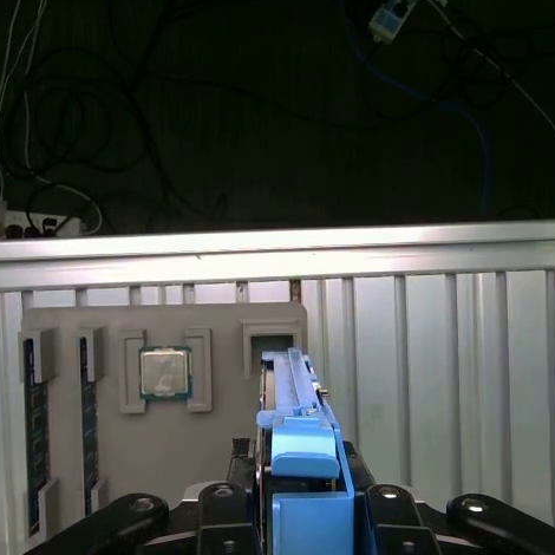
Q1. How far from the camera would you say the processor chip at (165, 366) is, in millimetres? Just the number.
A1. 327

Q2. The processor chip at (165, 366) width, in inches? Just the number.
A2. 1.4

